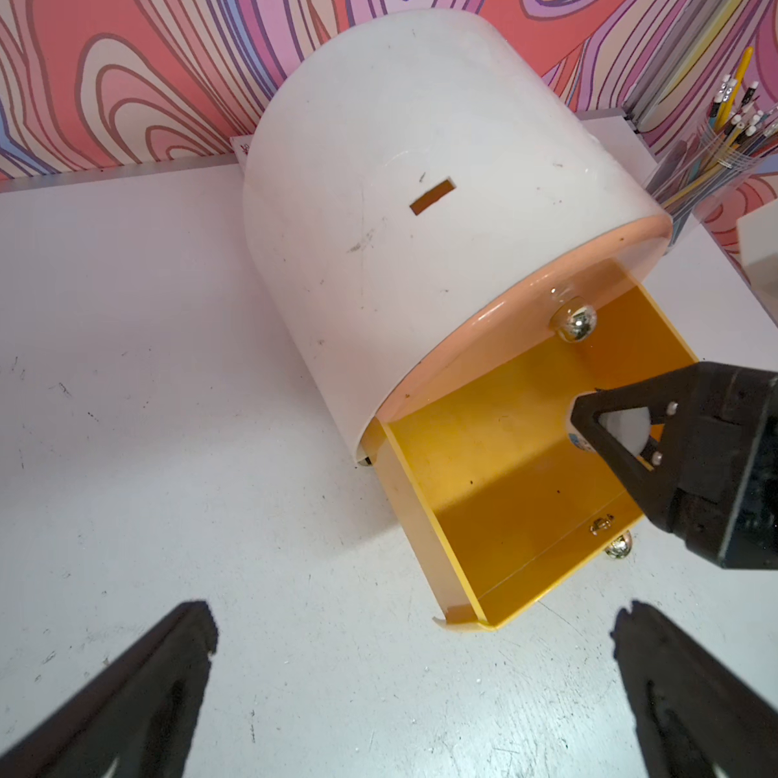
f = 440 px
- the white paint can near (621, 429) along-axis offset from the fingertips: 0.134 m
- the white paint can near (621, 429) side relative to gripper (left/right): right
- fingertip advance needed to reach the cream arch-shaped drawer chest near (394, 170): 0.165 m
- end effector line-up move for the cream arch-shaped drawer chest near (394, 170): left by 0.008 m and up by 0.079 m
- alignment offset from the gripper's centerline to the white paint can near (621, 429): right by 0.111 m and down by 0.037 m
